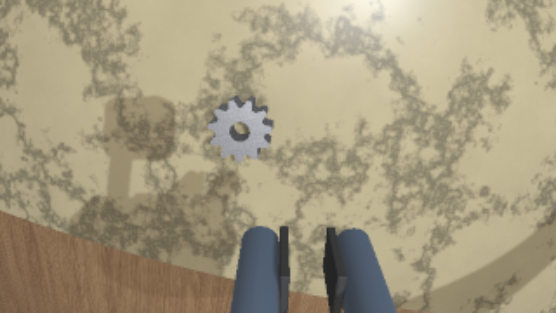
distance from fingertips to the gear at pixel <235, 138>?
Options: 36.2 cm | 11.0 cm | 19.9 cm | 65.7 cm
19.9 cm
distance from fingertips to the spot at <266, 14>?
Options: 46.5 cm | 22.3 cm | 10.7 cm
22.3 cm
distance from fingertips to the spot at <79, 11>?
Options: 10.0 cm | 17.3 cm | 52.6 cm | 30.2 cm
30.2 cm
